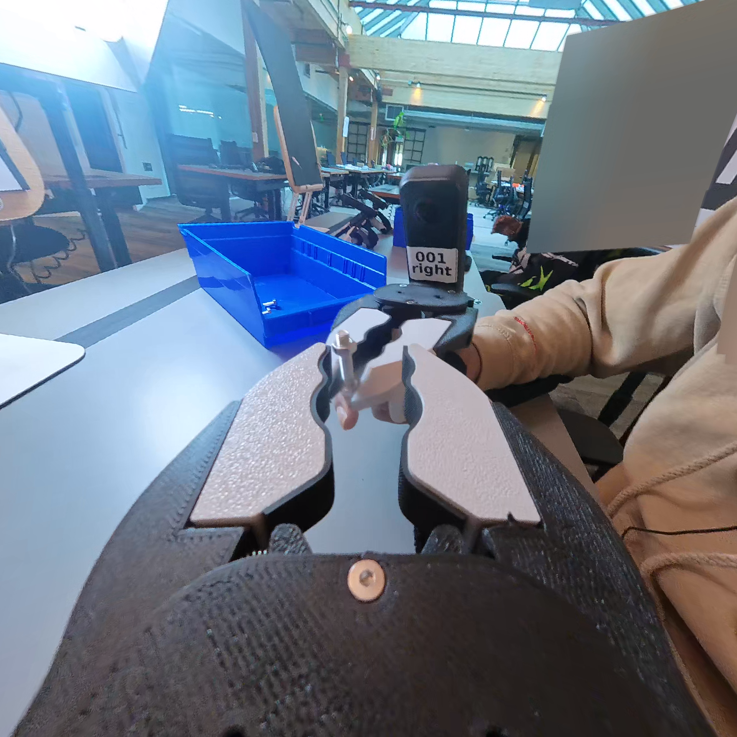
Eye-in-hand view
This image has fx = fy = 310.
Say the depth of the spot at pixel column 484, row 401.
That's 0.094 m.
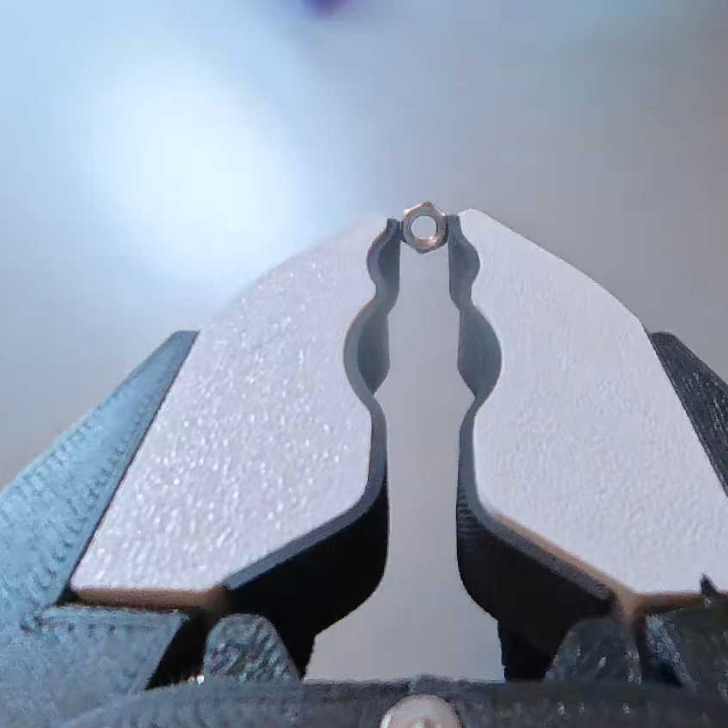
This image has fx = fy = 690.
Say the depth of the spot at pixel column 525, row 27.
That's 0.273 m.
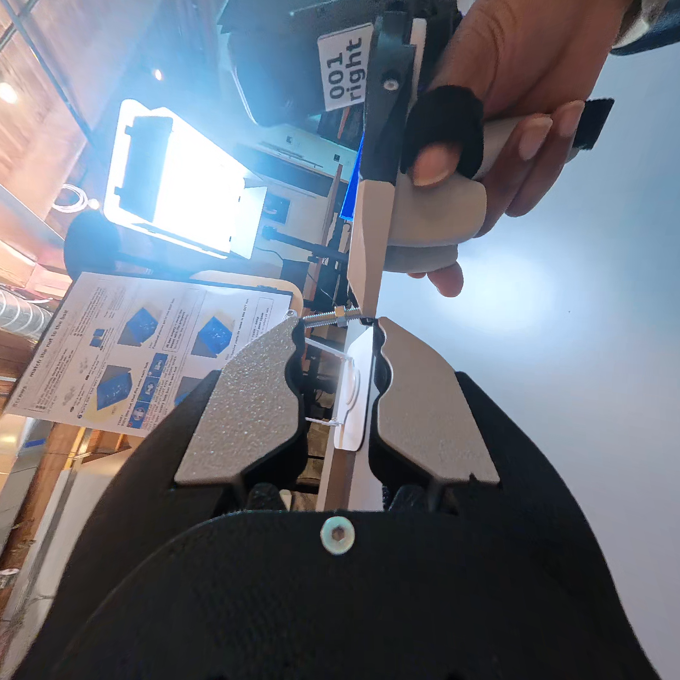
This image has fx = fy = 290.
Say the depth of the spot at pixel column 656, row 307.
That's 0.143 m.
